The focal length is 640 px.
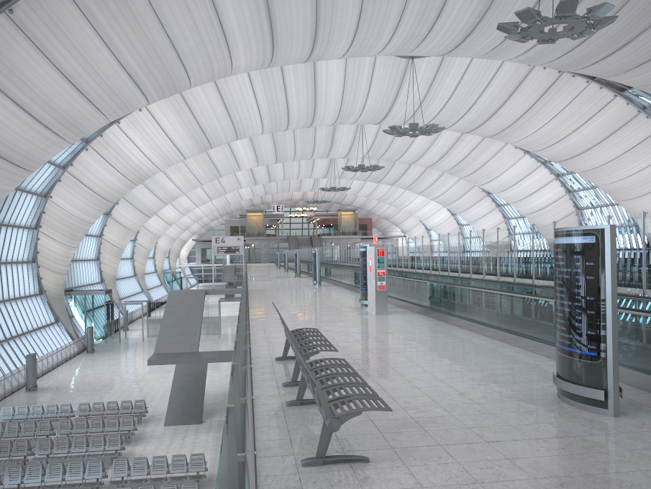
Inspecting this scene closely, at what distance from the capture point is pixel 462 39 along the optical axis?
31201 millimetres

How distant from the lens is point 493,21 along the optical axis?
96.0 ft

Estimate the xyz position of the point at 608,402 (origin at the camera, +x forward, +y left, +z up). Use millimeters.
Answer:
(6174, -2775, -1553)

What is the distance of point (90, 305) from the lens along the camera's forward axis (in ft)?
164

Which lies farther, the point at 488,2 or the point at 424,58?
the point at 424,58

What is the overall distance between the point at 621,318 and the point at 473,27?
24732 millimetres

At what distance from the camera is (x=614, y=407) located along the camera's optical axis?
20.1 ft

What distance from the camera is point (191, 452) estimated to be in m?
21.6

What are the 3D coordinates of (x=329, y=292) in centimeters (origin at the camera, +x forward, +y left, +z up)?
(2669, -15, -202)

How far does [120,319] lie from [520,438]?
50.7 m

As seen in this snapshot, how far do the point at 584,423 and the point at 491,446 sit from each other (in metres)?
1.24

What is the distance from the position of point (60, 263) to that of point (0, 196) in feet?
57.3

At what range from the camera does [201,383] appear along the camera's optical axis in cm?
2806

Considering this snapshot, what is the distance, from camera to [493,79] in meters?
43.7

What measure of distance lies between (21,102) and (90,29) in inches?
165

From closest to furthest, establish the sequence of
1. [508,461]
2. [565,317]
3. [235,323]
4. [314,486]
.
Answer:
[314,486] → [508,461] → [565,317] → [235,323]

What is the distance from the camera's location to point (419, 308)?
1690 cm

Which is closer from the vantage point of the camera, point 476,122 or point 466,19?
point 466,19

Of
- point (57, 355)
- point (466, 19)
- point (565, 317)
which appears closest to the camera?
point (565, 317)

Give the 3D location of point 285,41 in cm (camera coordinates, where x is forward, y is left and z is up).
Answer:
(2882, 180, 910)

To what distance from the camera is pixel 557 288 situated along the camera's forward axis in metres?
6.94

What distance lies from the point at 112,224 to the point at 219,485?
63132mm

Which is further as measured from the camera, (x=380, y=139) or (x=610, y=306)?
(x=380, y=139)
